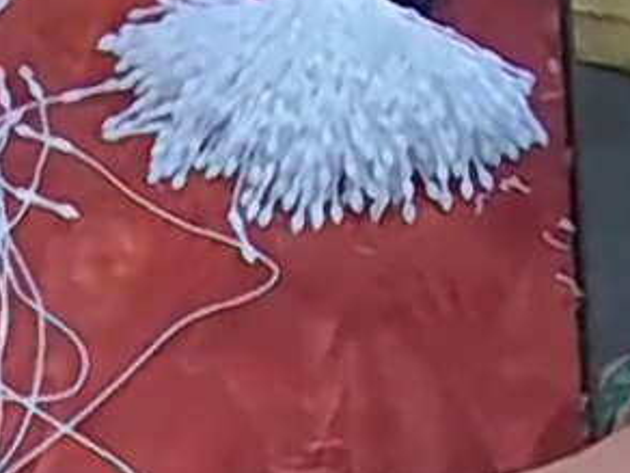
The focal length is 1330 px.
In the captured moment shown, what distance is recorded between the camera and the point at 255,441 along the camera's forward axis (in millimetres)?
495

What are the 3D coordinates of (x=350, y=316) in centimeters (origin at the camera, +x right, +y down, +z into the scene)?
(1.4, 3.2, 54.4)

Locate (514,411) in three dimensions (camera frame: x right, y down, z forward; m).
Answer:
(0.077, 0.067, 0.518)

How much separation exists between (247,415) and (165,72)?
0.643 feet

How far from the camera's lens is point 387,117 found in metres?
0.589

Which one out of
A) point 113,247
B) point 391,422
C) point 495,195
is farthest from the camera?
point 495,195

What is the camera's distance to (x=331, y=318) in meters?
0.542

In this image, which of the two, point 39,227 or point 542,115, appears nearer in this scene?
point 39,227

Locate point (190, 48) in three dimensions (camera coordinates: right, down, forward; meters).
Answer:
(-0.059, -0.089, 0.626)

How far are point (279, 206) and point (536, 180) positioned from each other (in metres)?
0.127

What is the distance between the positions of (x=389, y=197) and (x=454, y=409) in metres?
0.120

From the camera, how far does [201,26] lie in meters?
0.634

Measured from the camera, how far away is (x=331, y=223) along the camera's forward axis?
590 mm

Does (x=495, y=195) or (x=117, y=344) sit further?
(x=495, y=195)

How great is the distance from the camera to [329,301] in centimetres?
55.3

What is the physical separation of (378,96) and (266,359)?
0.139 meters

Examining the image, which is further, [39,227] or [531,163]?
[531,163]

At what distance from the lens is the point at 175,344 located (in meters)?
0.524

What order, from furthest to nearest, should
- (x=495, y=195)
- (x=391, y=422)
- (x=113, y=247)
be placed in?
(x=495, y=195), (x=113, y=247), (x=391, y=422)

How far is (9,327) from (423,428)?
6.54 inches

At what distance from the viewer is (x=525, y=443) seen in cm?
50.8

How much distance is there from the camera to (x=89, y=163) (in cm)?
60.5
